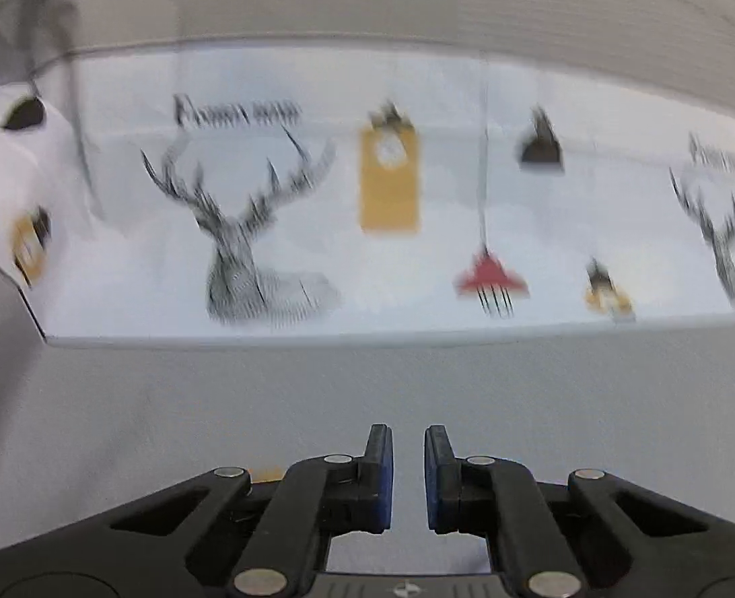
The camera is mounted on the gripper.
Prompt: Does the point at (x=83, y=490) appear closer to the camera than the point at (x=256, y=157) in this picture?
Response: Yes.

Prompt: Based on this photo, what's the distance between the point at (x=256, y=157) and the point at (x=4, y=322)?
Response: 28.6cm.

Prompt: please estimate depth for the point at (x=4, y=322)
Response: 30.6cm.

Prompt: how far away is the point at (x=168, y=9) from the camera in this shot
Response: 40.5cm.

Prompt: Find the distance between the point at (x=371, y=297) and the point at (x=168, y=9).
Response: 35.5cm.

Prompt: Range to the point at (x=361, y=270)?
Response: 48.6cm.

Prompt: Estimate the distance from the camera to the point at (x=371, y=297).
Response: 47.4cm.

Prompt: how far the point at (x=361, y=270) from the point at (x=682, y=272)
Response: 40.5cm.

